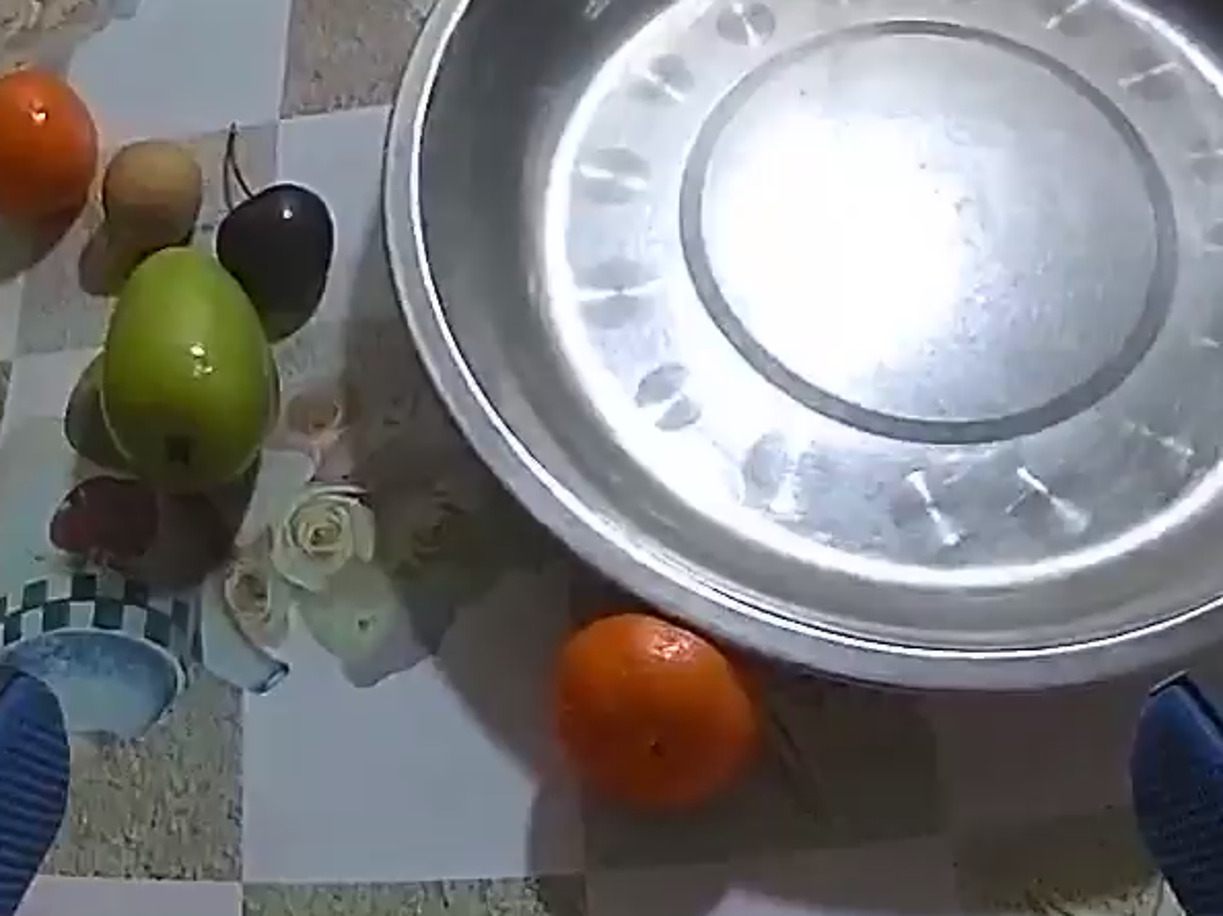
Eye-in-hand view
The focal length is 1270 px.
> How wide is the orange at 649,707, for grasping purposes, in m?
Best guess: 0.034 meters.
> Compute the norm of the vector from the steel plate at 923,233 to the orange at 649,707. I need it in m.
Around 0.130 meters, point to point.
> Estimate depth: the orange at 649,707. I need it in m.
0.199 meters from the camera.
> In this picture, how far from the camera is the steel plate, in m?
Maybe 0.276 meters.
